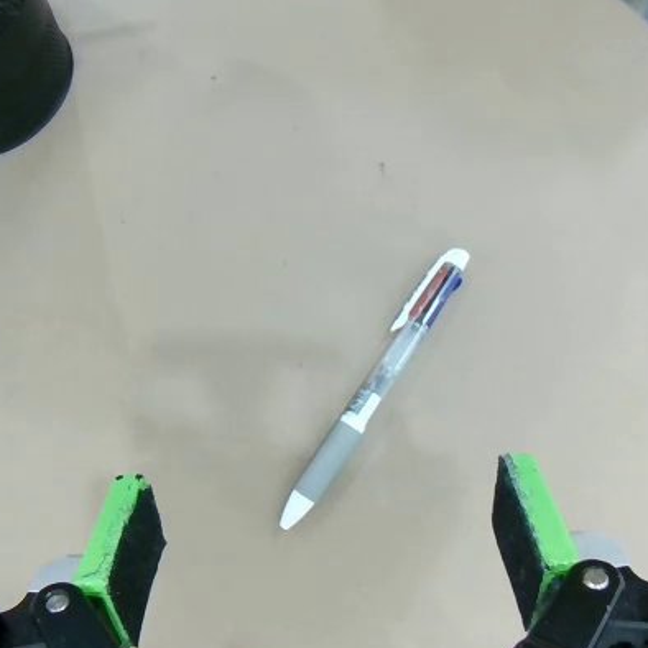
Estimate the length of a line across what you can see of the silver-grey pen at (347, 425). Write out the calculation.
Real size ≈ 14.1 cm
Edge pixels: (281, 528), (461, 251)
Size in the image = sqrt((461 - 281)^2 + (528 - 251)^2) = 330 px
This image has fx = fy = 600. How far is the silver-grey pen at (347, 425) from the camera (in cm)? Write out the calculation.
Distance = focal length * real size / size in the image = 600 * 14.1 / 330 = 25.6 cm
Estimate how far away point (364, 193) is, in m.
0.26
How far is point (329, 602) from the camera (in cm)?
24.0
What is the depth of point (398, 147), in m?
0.26
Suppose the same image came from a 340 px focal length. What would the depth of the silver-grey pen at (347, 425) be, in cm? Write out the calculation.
Distance = focal length * real size / size in the image = 340 * 14.1 / 330 = 14.5 cm
